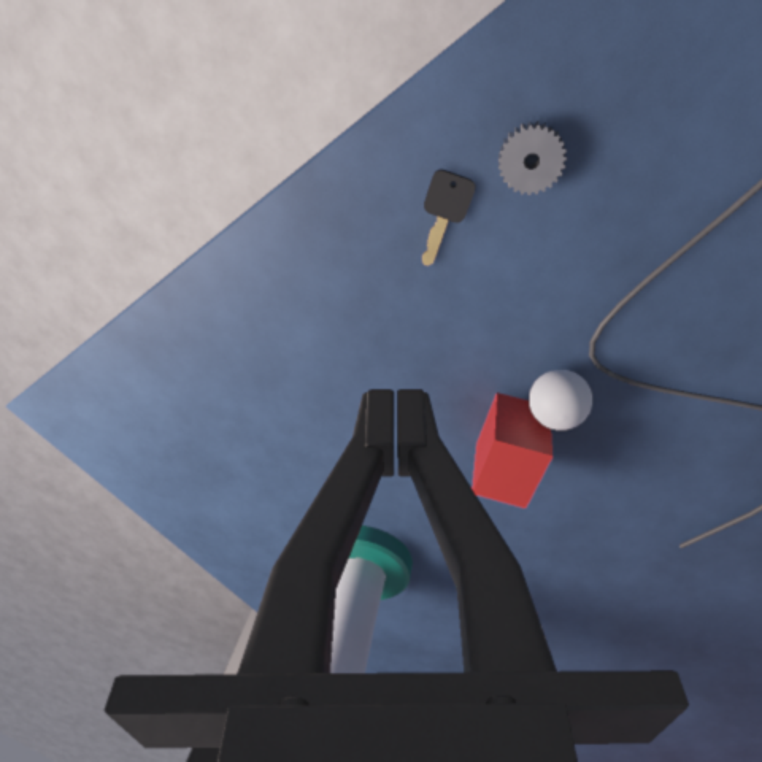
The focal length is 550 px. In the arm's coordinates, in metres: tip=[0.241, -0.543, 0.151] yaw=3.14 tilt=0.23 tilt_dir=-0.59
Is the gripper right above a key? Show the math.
Key: pixel (445, 205)
Spot straight below the gripper: (459, 195)
Error right in the picture ~ -0.008 m
Error up in the picture ~ -0.006 m
Picture right, in the arm's axes = (cos(yaw), sin(yaw)) = (cos(3.14), sin(3.14)) = (-1.000, 0.002)
Picture up, in the arm's axes = (-sin(yaw), cos(yaw)) = (-0.002, -1.000)
Move = error right * picture right + error up * picture up = -0.008 * (-1.000, 0.002) + (-0.006) * (-0.002, -1.000) = (0.008, 0.006) m
Goal = tip + move = (0.241, -0.543) + (0.008, 0.006) = (0.249, -0.537) m
Distance to move = sqrt(0.008**2 + 0.006**2) = 0.010 m
Lined up (within 0.02 m)? 0.010 < 0.02, so yes
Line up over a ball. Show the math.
Ball: pixel (561, 399)
Spot straight below the gripper: (459, 195)
Error right in the picture ~ 0.074 m
Error up in the picture ~ -0.114 m
Picture right, in the arm's axes = (cos(yaw), sin(yaw)) = (cos(3.14), sin(3.14)) = (-1.000, 0.002)
Picture up, in the arm's axes = (-sin(yaw), cos(yaw)) = (-0.002, -1.000)
Move = error right * picture right + error up * picture up = 0.074 * (-1.000, 0.002) + (-0.114) * (-0.002, -1.000) = (-0.074, 0.114) m
Goal = tip + move = (0.241, -0.543) + (-0.074, 0.114) = (0.167, -0.429) m
Distance to move = sqrt((-0.074)**2 + 0.114**2) = 0.136 m
Lined up before moving (within 0.02 m)? 0.136 >= 0.02, so no
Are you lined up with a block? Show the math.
Block: pixel (511, 453)
Spot straight below the gripper: (459, 195)
Error right in the picture ~ 0.048 m
Error up in the picture ~ -0.149 m
Picture right, in the arm's axes = (cos(yaw), sin(yaw)) = (cos(3.14), sin(3.14)) = (-1.000, 0.002)
Picture up, in the arm's axes = (-sin(yaw), cos(yaw)) = (-0.002, -1.000)
Move = error right * picture right + error up * picture up = 0.048 * (-1.000, 0.002) + (-0.149) * (-0.002, -1.000) = (-0.048, 0.149) m
Goal = tip + move = (0.241, -0.543) + (-0.048, 0.149) = (0.193, -0.394) m
Distance to move = sqrt((-0.048)**2 + 0.149**2) = 0.157 m
Lined up (within 0.02 m)? 0.157 >= 0.02, so no
